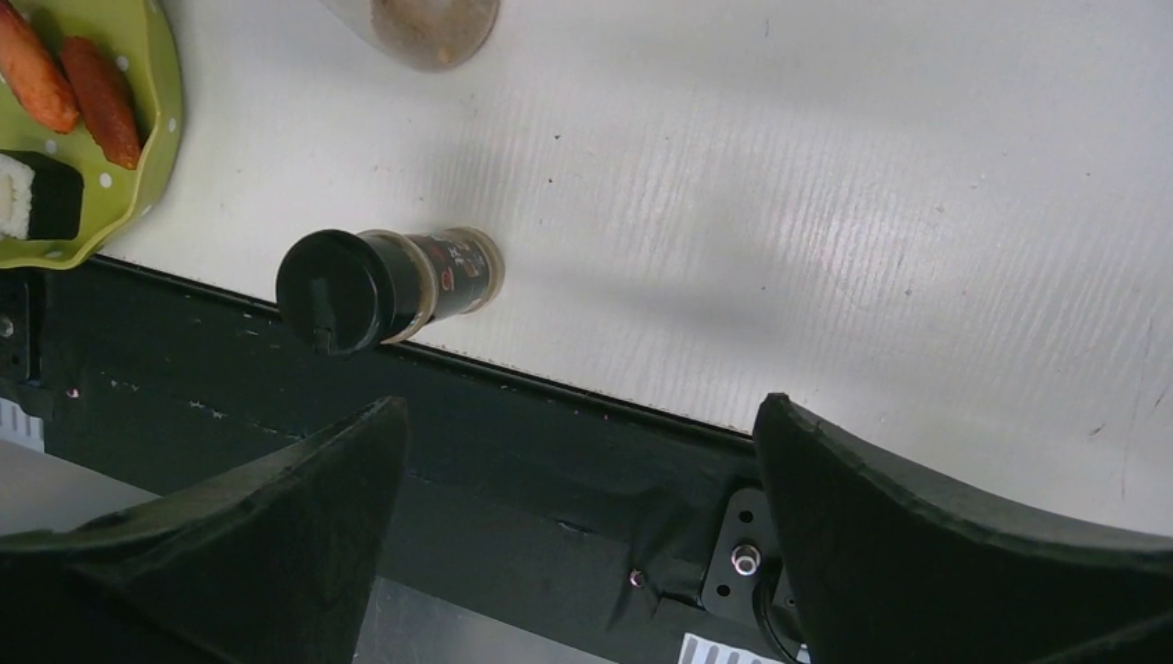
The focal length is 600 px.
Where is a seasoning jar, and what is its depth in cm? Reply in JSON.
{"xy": [376, 282], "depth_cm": 18.3}
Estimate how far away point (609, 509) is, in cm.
29.3
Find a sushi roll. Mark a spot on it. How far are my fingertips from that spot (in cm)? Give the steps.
Where the fingertips would meet: at (582, 409), depth ≈ 14.9 cm
Sushi roll: at (42, 186), depth ≈ 30.0 cm
Ahead = object depth − fingertip depth = 30.0 − 14.9 = 15.1 cm
Right of the fingertips ≈ -27.6 cm
Down from the fingertips ≈ -9.5 cm
Total distance = √(ahead² + right² + down²) = √(15.1² + (-27.6)² + (-9.5)²) = 32.9 cm
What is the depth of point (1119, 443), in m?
0.236
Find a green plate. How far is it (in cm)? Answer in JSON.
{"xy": [144, 58], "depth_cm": 27.8}
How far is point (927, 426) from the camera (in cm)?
25.2
